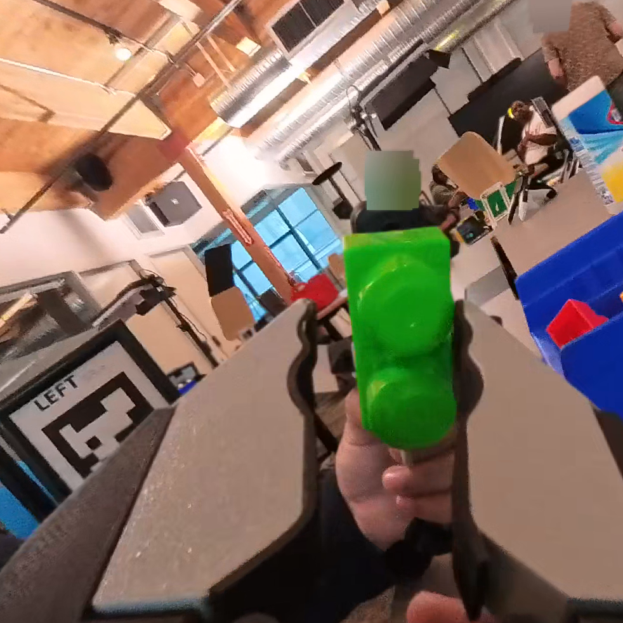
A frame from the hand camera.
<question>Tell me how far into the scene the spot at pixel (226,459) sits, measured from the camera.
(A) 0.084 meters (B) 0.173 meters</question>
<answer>A</answer>
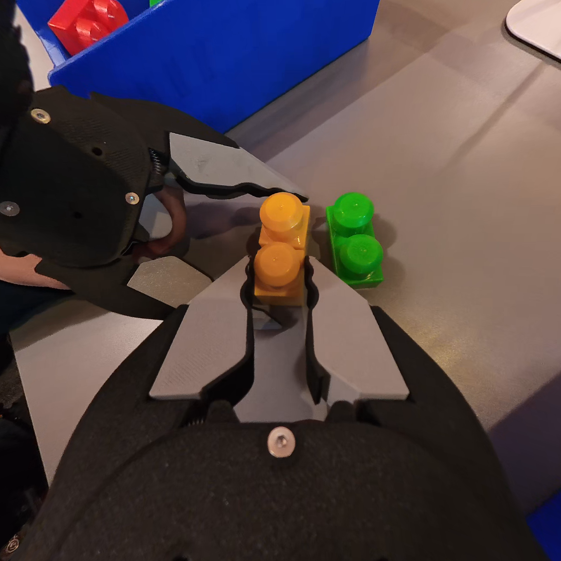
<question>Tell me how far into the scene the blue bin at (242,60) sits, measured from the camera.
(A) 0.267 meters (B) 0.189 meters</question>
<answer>B</answer>
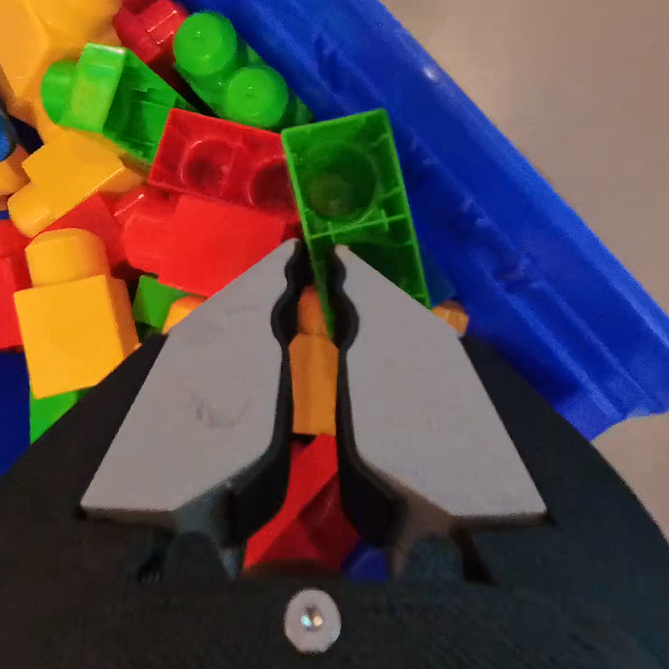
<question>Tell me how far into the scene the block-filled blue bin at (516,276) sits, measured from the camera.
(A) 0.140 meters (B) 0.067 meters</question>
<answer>A</answer>
